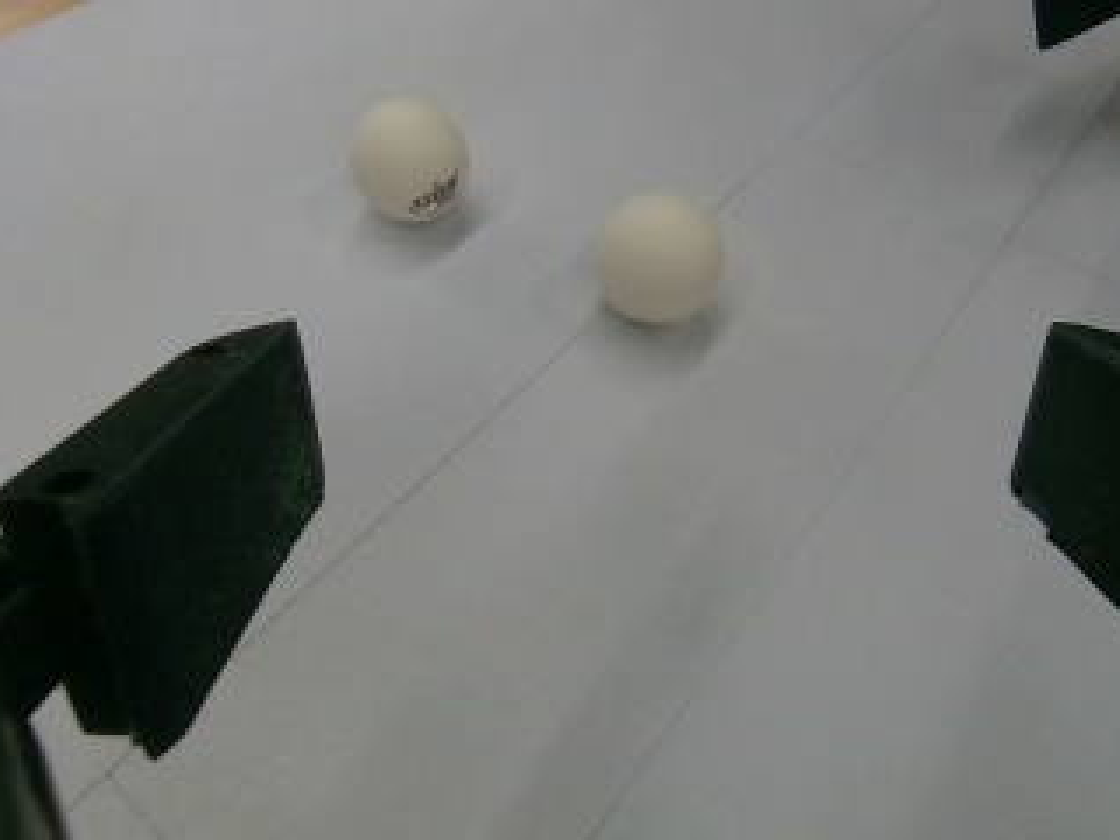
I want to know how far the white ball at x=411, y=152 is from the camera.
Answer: 24.3cm
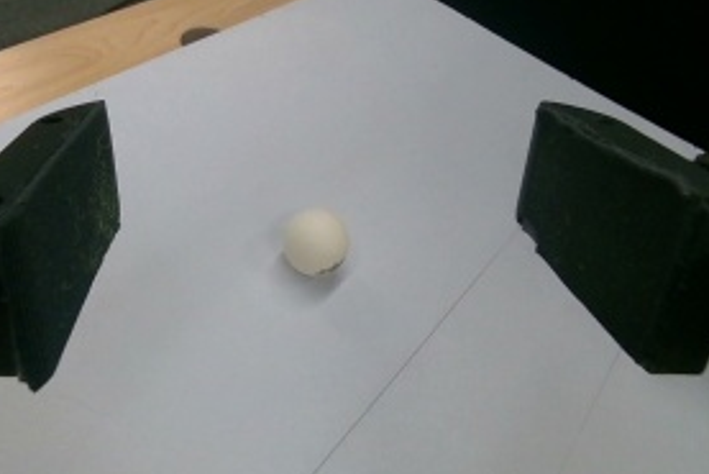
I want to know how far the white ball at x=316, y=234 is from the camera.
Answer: 32.0cm
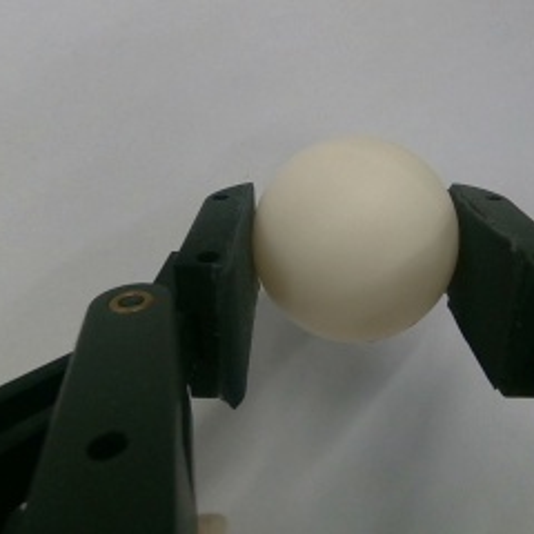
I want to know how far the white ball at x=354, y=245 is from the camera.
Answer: 9.4cm
